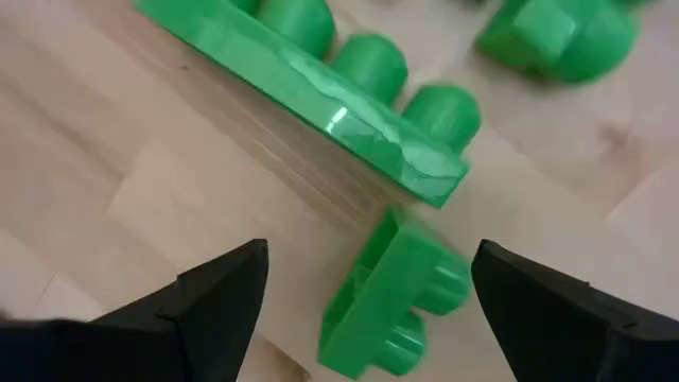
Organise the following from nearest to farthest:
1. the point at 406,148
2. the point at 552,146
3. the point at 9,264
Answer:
the point at 406,148 < the point at 552,146 < the point at 9,264

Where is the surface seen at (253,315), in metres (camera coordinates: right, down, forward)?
(-0.024, 0.033, 0.092)

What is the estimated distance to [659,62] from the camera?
0.403 feet

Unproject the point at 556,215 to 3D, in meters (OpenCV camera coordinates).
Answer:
(0.087, 0.009, 0.138)

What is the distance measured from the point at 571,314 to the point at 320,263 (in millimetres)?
105

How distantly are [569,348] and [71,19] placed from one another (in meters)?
0.211

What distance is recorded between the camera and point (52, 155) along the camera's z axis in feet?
0.534

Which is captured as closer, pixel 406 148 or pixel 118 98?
pixel 406 148

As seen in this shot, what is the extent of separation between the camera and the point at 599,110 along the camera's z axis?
0.128 meters

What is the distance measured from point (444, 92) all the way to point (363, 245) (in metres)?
0.071

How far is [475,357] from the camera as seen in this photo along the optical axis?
15.5 centimetres

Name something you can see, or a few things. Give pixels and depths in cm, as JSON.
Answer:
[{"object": "long green block", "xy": [340, 89], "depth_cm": 10.7}, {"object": "short green block", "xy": [398, 292], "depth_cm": 10.9}]

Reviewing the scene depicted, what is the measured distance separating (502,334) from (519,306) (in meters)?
0.012

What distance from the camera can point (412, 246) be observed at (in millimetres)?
104

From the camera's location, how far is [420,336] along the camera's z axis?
4.97 inches

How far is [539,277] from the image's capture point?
0.256 ft

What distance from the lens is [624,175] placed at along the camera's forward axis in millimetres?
132

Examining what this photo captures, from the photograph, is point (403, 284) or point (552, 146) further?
point (552, 146)
